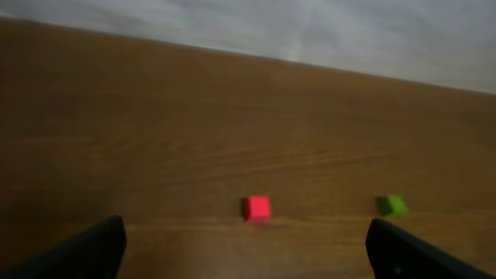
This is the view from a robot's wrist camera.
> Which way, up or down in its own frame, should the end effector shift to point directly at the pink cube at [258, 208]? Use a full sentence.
For pointing at the pink cube at [258, 208], the required vertical shift in the tool frame is down.
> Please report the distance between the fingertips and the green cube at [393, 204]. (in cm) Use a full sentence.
The distance from the fingertips to the green cube at [393, 204] is 38.1 centimetres.
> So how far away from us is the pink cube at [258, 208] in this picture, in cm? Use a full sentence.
Measured from the camera, the pink cube at [258, 208] is 32.5 centimetres away.
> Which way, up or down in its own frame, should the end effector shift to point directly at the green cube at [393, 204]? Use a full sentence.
In the gripper frame, pointing straight at the green cube at [393, 204] requires the gripper to move down.
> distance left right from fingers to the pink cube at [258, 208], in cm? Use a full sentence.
The horizontal offset in the image from the tool tip to the pink cube at [258, 208] is 0.9 centimetres to the right.
